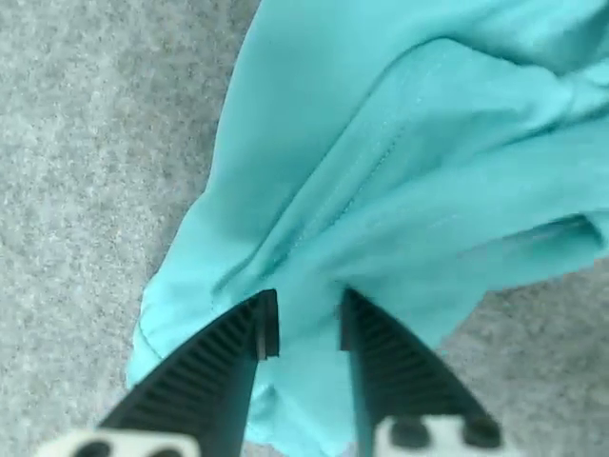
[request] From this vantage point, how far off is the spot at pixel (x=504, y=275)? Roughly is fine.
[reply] approx. 14 centimetres
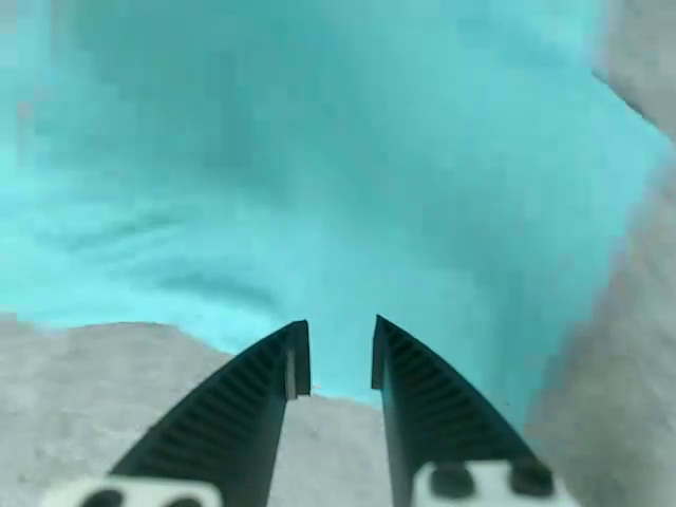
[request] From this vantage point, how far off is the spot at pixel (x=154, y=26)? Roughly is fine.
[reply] approx. 15 centimetres
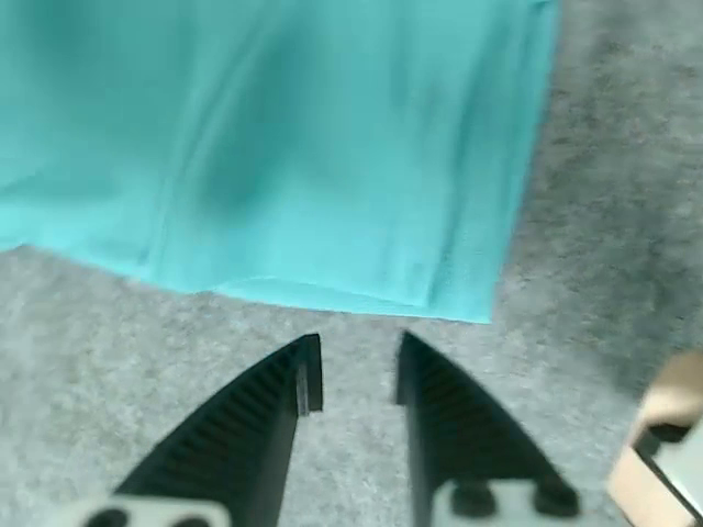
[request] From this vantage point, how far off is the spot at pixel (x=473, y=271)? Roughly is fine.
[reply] approx. 18 centimetres
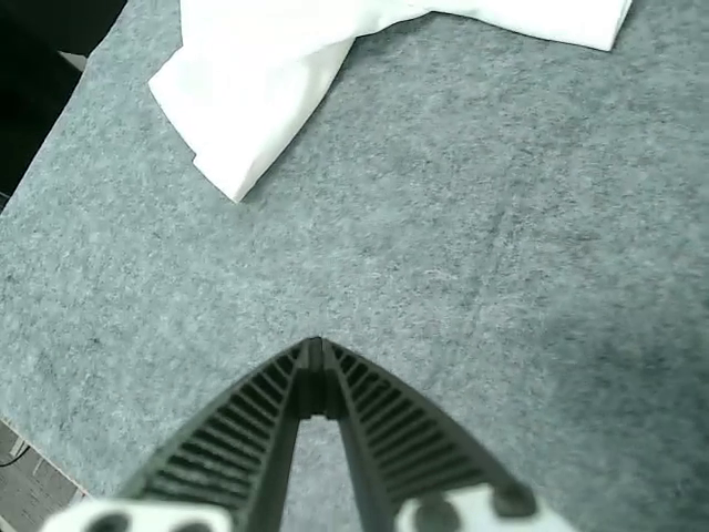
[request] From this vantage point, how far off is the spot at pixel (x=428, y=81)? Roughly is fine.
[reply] approx. 31 centimetres
